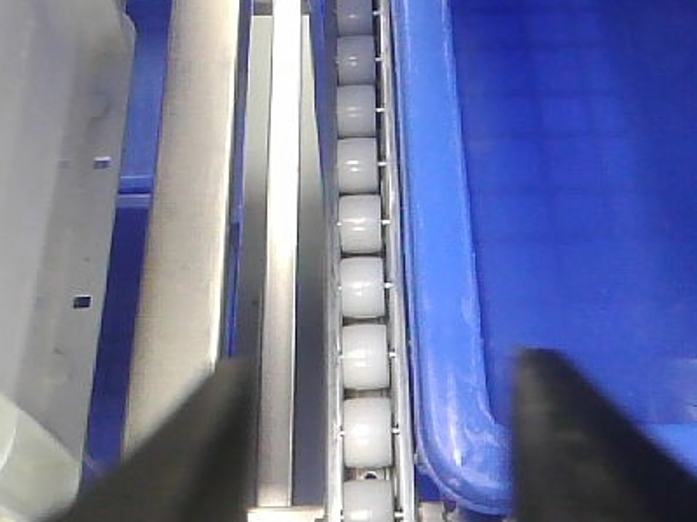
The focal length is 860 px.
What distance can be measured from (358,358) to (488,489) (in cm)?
17.6

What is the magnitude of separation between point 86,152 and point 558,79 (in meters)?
0.24

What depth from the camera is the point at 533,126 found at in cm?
44.5

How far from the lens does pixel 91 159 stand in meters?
0.41

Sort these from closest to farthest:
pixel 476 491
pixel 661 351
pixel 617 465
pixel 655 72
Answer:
pixel 617 465 → pixel 476 491 → pixel 661 351 → pixel 655 72

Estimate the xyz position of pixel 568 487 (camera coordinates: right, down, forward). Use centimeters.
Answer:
(2.4, 2.4, 9.6)

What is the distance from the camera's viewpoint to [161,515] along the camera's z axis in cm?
8.7

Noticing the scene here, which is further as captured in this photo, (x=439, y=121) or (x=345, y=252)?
(x=345, y=252)

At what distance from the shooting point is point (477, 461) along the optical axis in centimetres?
21.7

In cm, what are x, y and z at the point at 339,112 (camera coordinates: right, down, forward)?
(-0.5, -7.7, 44.7)

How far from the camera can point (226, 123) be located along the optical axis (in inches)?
17.51

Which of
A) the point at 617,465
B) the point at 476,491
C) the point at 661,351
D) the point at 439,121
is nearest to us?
the point at 617,465

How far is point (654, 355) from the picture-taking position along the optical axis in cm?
38.8

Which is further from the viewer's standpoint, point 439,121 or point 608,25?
point 608,25

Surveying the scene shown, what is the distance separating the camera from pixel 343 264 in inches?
16.08

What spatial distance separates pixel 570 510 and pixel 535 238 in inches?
12.99

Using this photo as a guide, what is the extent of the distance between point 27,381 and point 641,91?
0.33 m

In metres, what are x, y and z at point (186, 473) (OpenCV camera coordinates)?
(-0.017, 0.022, 0.094)

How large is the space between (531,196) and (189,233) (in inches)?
6.58

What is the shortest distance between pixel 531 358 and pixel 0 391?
278mm

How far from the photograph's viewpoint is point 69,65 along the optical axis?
0.38 metres

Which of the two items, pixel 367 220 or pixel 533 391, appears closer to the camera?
pixel 533 391

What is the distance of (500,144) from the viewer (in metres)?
0.44
